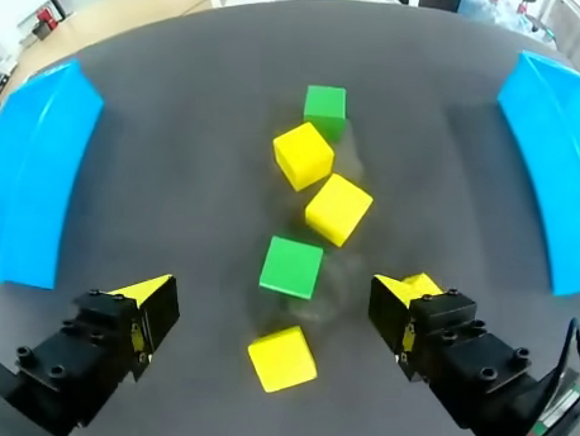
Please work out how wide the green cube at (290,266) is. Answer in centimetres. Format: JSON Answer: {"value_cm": 2.9}
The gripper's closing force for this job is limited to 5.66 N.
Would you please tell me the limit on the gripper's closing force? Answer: 5.66 N
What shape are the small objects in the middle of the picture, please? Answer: They are cubes.
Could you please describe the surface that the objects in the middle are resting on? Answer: They are resting on a smooth, dark grey tabletop with a curved far edge.
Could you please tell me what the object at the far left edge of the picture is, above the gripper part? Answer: It is a bright blue object with angled sides that looks like a bin or tray.
